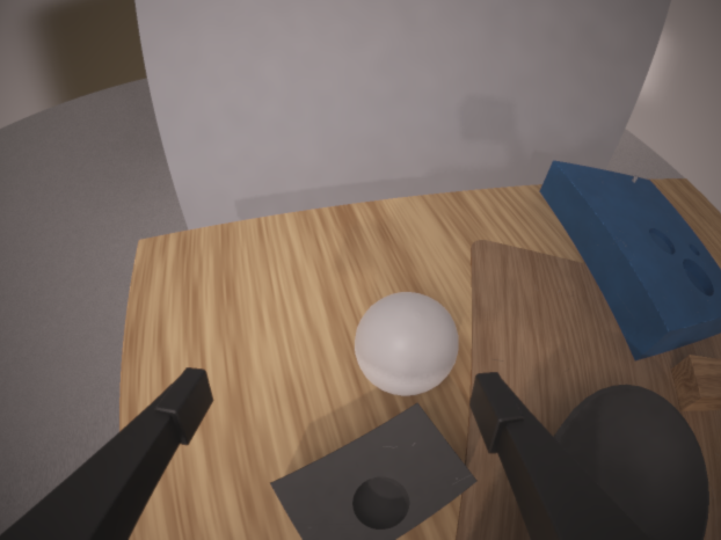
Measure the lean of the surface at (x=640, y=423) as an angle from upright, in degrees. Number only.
38
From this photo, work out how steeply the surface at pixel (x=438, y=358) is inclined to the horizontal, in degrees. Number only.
50
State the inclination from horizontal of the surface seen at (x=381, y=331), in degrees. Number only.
39
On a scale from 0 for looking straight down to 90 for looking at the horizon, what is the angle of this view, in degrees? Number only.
41
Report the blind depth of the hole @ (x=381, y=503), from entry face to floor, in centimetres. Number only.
1.2
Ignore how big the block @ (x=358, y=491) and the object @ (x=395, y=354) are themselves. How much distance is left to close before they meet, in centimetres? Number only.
0.6
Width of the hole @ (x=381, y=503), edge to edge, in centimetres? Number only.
2.5
